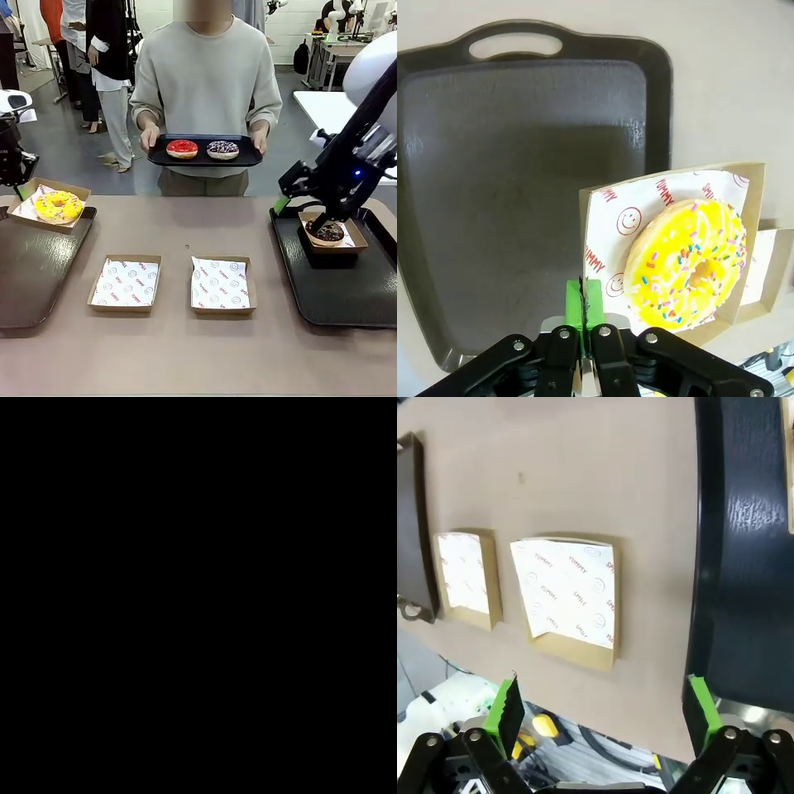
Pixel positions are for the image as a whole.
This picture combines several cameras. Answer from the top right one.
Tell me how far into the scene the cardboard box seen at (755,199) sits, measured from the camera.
Somewhere near 19.0 centimeters.
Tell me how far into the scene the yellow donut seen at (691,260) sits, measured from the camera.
Somewhere near 16.5 centimeters.
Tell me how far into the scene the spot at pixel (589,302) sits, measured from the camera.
Somewhere near 12.2 centimeters.
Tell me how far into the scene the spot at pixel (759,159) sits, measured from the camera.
Somewhere near 33.9 centimeters.
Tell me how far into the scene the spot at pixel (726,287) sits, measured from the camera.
Somewhere near 18.5 centimeters.
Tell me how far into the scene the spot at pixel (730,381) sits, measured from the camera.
Somewhere near 7.0 centimeters.
